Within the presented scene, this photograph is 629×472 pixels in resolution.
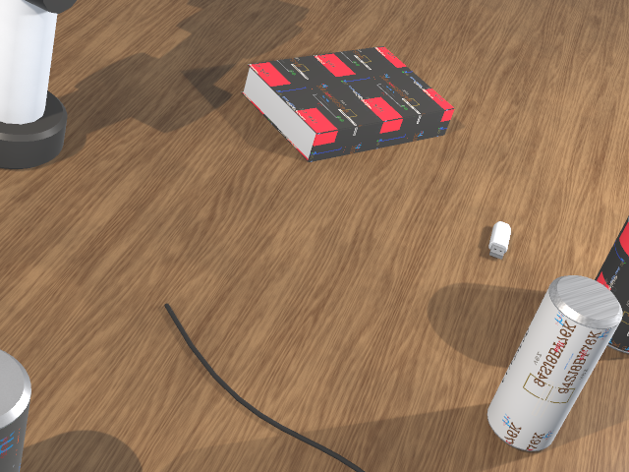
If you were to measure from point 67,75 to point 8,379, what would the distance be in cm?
52.7

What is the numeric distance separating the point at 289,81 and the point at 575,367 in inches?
17.83

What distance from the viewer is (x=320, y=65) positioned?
1151 millimetres

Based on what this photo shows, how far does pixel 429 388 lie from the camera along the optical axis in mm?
869

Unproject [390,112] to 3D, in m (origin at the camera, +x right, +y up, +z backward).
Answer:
(0.074, 0.120, -1.112)

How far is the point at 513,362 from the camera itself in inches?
32.41

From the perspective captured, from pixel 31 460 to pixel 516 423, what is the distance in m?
0.341

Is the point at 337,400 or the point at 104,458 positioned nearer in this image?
the point at 104,458

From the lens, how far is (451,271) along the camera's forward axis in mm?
992

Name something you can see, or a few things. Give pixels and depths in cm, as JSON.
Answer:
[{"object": "book", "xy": [346, 102], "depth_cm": 110.6}, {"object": "can", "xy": [553, 362], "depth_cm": 78.7}]

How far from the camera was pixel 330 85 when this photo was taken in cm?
112.5

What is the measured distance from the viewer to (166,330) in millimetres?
846

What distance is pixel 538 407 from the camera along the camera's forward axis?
811 mm

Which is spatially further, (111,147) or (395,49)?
(395,49)

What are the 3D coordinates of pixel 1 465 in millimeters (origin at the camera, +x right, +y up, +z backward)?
(-168, -123, -611)

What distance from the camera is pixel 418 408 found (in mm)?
849

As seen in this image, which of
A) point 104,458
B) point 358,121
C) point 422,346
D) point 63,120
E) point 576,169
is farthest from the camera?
point 576,169

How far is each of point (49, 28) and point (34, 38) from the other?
0.015 m
